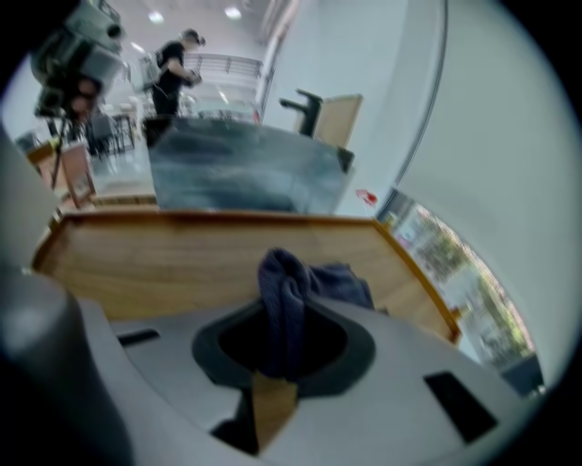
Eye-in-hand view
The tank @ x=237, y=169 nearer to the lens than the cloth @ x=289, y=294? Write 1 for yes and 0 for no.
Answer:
0
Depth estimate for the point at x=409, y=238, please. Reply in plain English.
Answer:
Its depth is about 70.8 centimeters.
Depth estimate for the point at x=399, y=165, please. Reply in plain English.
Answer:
Close to 41.8 centimeters.
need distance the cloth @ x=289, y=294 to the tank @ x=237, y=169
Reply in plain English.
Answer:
It comes to 29.3 centimeters.
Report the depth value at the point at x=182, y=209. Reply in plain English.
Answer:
Depth: 15.8 centimeters.
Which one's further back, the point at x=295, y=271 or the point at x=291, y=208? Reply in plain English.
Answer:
Probably the point at x=291, y=208.
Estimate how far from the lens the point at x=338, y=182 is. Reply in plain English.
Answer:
Roughly 38.9 centimeters from the viewpoint.
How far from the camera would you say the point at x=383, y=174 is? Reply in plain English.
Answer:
Close to 42.4 centimeters.
